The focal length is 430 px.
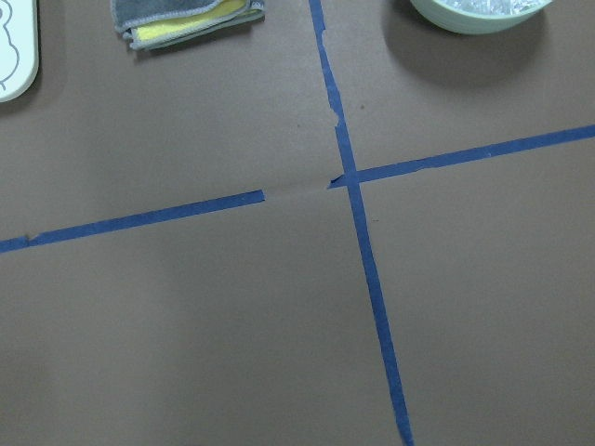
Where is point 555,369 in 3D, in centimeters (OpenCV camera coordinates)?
(19.1, 11.0, 31.8)

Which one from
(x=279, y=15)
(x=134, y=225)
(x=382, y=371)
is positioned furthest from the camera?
(x=279, y=15)

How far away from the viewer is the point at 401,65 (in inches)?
14.14

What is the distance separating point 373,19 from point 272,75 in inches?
3.88

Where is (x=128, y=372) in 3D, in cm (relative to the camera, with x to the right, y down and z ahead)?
(-13.0, 11.5, 32.9)

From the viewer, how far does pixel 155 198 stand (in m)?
0.349

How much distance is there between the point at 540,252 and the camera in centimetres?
33.2

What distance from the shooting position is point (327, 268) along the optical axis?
0.336m

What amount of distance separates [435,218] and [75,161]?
0.297 meters

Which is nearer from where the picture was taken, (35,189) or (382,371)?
(382,371)

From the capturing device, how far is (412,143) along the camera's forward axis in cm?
34.8

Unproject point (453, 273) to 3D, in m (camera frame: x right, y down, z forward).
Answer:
(0.119, 0.040, 0.332)

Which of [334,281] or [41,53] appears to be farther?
[41,53]

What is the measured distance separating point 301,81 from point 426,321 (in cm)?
21.8

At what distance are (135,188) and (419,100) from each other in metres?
0.244

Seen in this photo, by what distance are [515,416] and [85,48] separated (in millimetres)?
455

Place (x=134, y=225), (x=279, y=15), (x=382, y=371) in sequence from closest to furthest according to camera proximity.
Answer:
(x=382, y=371) → (x=134, y=225) → (x=279, y=15)

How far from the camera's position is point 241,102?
0.359 m

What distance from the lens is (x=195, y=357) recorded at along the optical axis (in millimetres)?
329

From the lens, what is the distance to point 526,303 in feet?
1.070

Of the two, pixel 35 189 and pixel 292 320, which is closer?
pixel 292 320

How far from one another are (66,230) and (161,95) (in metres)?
0.136

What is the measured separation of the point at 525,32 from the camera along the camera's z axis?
35.9cm
